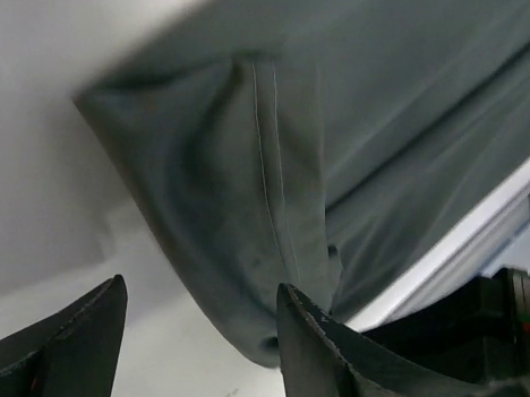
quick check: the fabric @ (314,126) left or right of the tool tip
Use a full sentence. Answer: Relative to the gripper, the fabric @ (314,126) is on the right.
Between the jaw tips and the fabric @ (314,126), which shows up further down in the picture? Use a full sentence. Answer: In the picture, the jaw tips appear further down.
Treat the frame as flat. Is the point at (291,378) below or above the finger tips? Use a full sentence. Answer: In the frame, the point at (291,378) is below the finger tips.
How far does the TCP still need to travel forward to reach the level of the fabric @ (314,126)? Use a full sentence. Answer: Counting only the direction the gripper points, the fabric @ (314,126) is ahead of the jaw tips by 6.8cm.
